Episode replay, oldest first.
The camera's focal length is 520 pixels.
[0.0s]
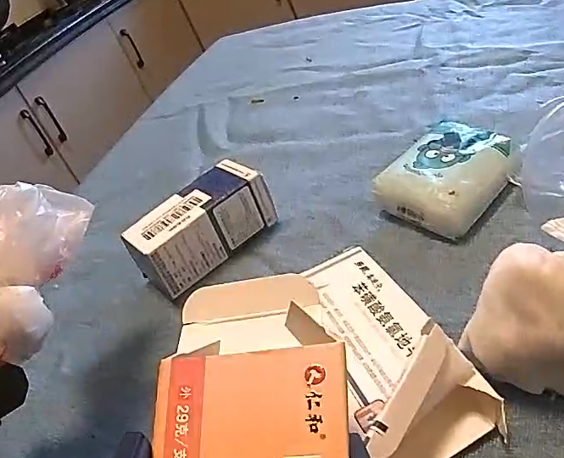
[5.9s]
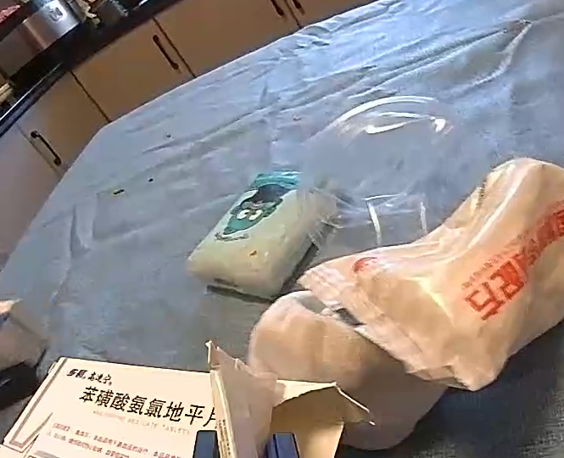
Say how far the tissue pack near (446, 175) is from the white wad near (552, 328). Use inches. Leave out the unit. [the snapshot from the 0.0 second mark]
4.7
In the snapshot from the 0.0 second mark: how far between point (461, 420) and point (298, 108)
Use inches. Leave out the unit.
12.0
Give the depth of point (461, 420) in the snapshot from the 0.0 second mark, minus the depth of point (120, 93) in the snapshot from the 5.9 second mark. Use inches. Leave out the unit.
-58.1
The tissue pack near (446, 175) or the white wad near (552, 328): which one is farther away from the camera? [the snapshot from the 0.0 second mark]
tissue pack
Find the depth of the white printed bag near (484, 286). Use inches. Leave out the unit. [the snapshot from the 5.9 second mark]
5.2
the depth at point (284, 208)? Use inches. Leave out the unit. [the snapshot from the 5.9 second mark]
10.3
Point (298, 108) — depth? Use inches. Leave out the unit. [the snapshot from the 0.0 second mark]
16.5
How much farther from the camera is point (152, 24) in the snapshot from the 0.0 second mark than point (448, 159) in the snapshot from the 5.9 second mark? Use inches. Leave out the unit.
47.9
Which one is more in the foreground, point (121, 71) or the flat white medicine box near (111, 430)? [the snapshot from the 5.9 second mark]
flat white medicine box near (111, 430)
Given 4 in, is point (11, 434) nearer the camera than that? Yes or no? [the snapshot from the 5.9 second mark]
No.
